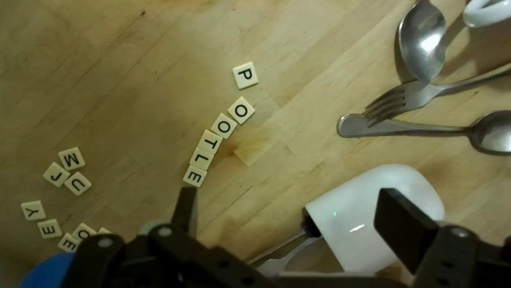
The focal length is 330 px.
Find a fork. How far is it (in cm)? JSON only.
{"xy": [409, 97], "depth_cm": 30.5}
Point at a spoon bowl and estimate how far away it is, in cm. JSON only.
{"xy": [423, 23], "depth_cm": 27.5}
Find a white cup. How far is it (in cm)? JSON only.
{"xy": [481, 16], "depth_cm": 22.3}
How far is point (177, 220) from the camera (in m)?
0.13
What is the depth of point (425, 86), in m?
0.30
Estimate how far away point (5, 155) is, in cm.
30.9
